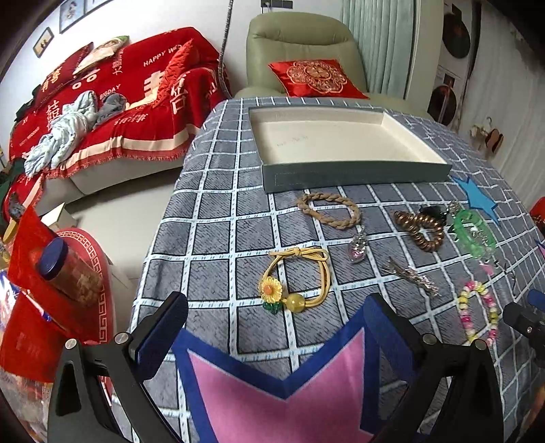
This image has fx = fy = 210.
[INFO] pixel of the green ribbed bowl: no green ribbed bowl visible
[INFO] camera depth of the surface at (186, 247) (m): 0.177
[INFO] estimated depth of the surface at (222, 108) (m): 0.409
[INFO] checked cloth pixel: (217, 238)
